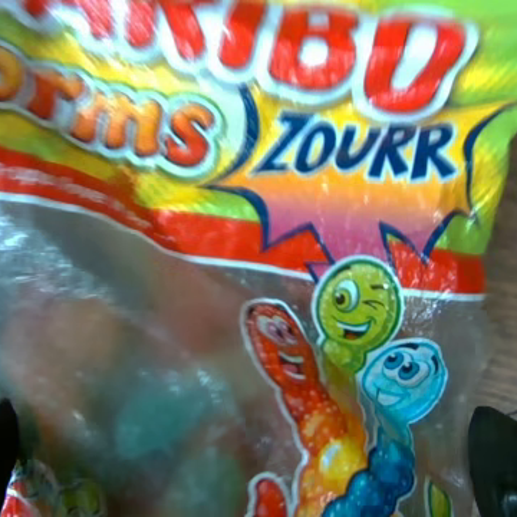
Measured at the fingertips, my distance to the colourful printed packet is 0.06 m.
